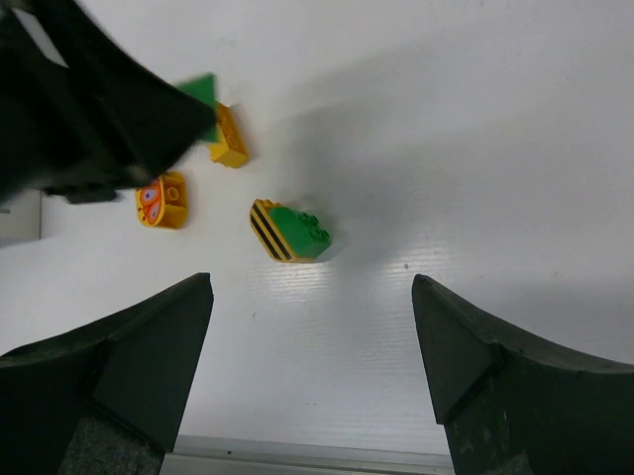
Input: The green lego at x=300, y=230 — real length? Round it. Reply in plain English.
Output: A ruler laid along the green lego at x=300, y=230 would read about 5 cm.
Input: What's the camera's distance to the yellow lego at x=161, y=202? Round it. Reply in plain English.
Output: The yellow lego at x=161, y=202 is at a depth of 37 cm.
